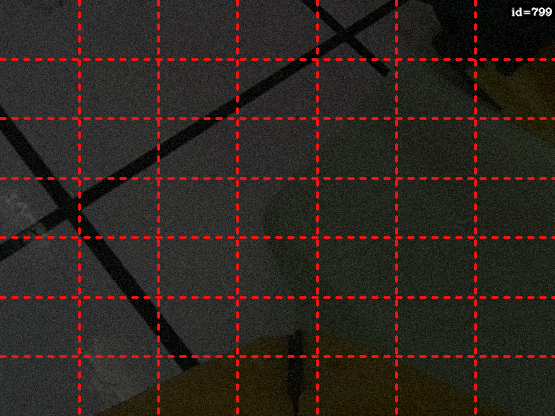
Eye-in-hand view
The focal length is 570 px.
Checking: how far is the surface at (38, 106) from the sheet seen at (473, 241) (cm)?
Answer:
12.5 cm
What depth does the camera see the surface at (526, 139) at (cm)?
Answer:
17.3 cm
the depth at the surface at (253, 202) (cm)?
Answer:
15.2 cm
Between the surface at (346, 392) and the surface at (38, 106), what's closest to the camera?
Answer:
the surface at (346, 392)
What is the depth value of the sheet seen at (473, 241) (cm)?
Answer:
15.6 cm
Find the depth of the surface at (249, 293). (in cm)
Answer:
14.2 cm
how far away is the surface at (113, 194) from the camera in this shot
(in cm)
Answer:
14.7 cm
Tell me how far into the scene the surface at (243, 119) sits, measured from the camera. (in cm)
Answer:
16.2 cm
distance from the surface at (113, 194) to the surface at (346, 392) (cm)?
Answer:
9.4 cm
